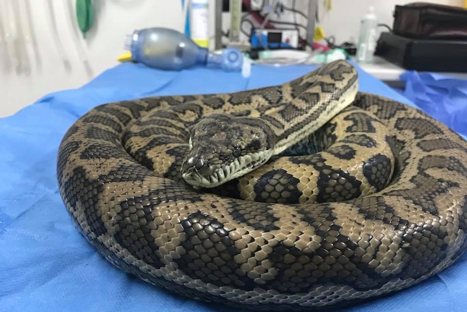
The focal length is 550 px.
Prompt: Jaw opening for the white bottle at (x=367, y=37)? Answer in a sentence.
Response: A gripper closing on the white bottle at (x=367, y=37) needs an opening of about 6 cm.

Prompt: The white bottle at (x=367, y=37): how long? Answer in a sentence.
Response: Lengthwise, the white bottle at (x=367, y=37) comes in at around 18 cm.

